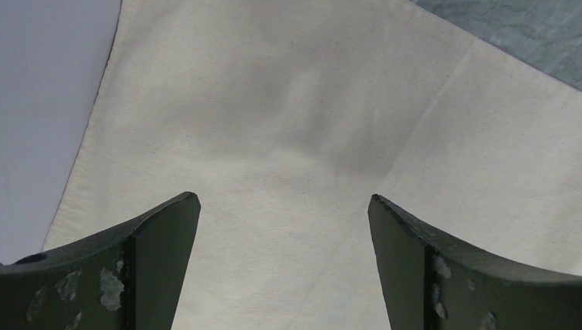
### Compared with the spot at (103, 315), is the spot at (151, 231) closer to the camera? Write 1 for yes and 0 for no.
0

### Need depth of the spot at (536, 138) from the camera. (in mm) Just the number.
189

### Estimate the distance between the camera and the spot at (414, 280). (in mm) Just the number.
92

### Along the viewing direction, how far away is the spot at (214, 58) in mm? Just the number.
184

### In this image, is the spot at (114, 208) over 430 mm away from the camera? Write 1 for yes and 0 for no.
0

